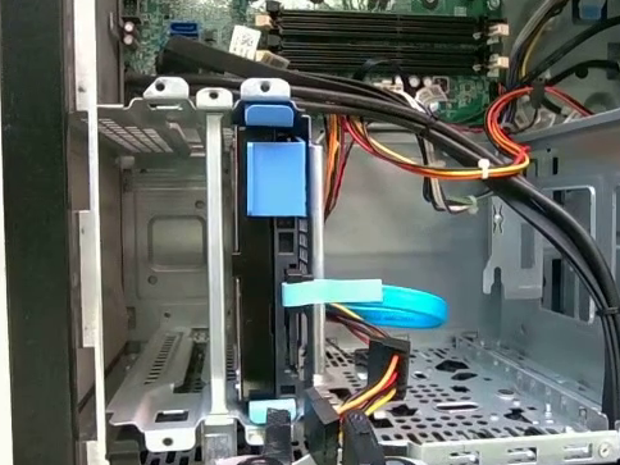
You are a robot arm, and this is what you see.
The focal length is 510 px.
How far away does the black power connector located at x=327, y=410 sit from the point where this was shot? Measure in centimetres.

About 17 cm

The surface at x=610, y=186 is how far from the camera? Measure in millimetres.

About 249 mm

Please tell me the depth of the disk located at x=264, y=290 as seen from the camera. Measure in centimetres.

About 18 cm

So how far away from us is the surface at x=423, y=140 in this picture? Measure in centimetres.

About 28 cm

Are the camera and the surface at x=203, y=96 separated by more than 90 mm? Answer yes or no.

Yes

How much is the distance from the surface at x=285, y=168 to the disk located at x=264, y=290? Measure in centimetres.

About 4 cm

